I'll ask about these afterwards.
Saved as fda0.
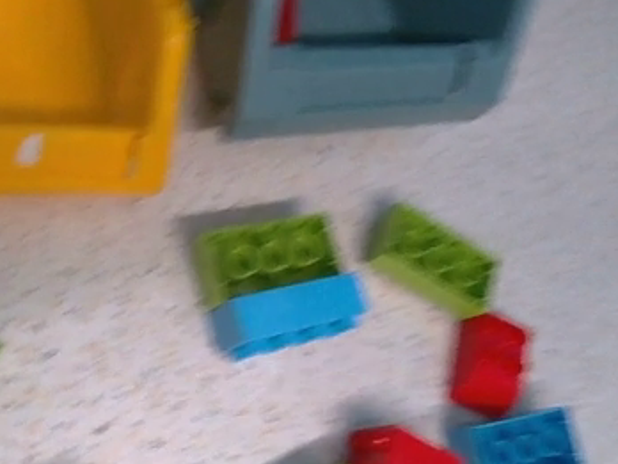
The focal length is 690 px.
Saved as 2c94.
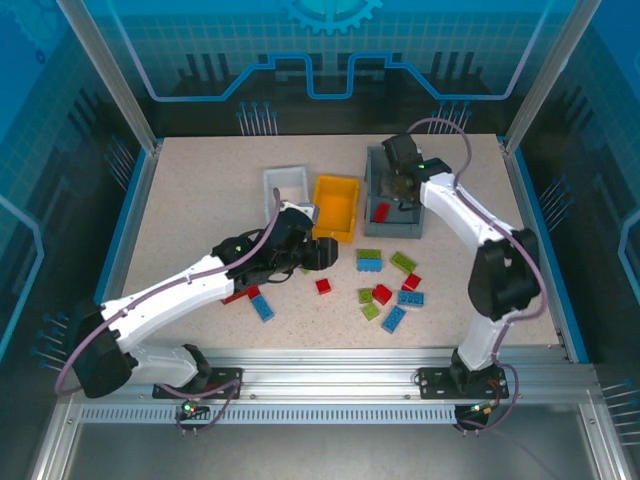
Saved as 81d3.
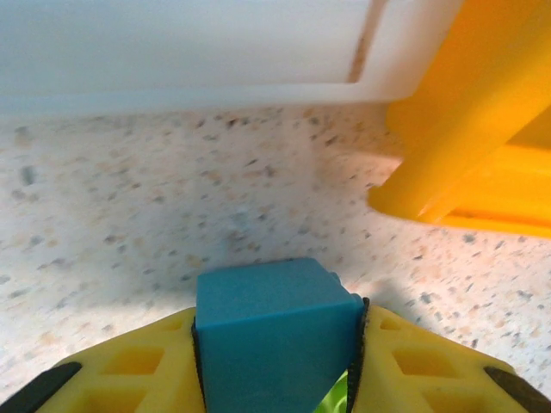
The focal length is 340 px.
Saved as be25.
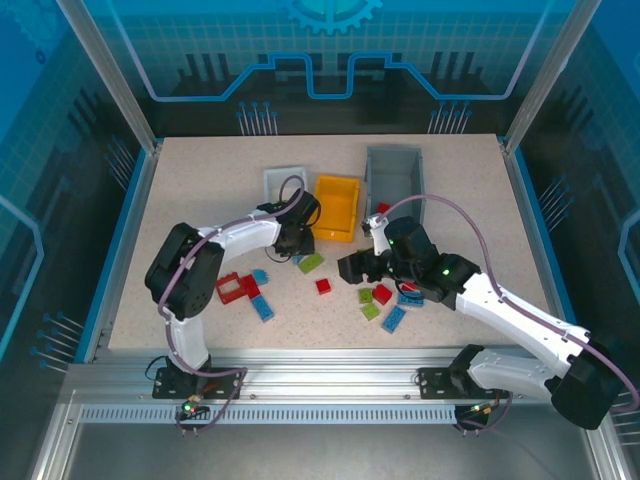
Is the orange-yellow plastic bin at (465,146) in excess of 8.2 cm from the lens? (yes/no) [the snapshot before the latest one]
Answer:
No
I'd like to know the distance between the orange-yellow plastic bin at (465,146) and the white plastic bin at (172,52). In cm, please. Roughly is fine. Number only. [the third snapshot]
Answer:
5
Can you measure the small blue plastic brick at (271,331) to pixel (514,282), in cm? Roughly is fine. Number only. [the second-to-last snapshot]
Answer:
10
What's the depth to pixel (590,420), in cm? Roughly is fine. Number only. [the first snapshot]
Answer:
39
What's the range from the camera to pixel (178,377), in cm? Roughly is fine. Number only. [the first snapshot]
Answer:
29
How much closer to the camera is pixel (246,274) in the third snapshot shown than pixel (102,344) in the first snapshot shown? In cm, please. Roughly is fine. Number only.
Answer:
18
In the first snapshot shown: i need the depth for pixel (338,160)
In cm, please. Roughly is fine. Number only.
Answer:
37
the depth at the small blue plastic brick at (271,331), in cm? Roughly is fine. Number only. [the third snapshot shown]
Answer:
8
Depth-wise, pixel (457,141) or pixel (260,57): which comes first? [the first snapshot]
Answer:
pixel (260,57)
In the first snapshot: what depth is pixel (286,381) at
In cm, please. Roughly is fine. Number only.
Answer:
31
